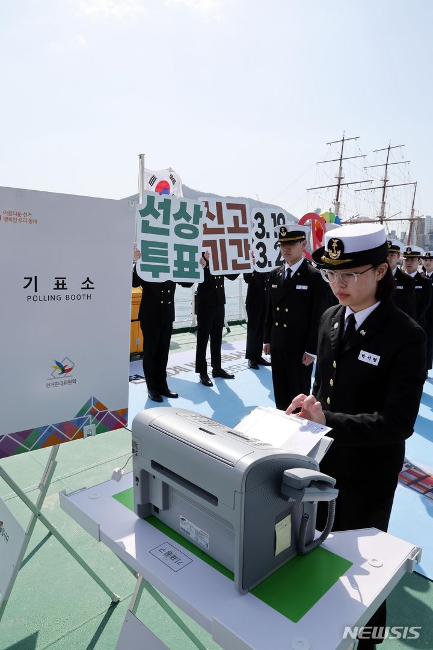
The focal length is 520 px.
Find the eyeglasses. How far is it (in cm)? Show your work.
Pixel: (341, 276)
Opposite edges: (322, 276), (373, 268)
Apparent size = sqrt((373 - 322)^2 + (276 - 268)^2) = 52 px
Real size: about 16.7 cm
Depth = focal length * real size / apparent size = 520 * 16.7 / 52 = 167.0 cm
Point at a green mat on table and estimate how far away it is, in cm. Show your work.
Pixel: (278, 585)
Opposite edges: (113, 497), (325, 591)
Apparent size = sqrt((325 - 113)^2 + (591 - 497)^2) = 232 px
Real size: about 54.1 cm
Depth = focal length * real size / apparent size = 520 * 54.1 / 232 = 121.3 cm
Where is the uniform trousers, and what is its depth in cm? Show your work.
Pixel: (361, 516)
Opposite edges: (367, 467), (370, 647)
Apparent size = sqrt((370 - 367)^2 + (647 - 467)^2) = 180 px
Real size: about 60.1 cm
Depth = focal length * real size / apparent size = 520 * 60.1 / 180 = 173.6 cm
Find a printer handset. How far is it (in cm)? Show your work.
Pixel: (310, 493)
Opposite edges: (305, 468), (316, 547)
Apparent size = sqrt((316 - 305)^2 + (547 - 468)^2) = 80 px
Real size: about 18.0 cm
Depth = focal length * real size / apparent size = 520 * 18.0 / 80 = 117.0 cm
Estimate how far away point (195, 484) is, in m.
1.213
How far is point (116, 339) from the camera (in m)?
2.133
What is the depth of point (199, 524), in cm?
126.2
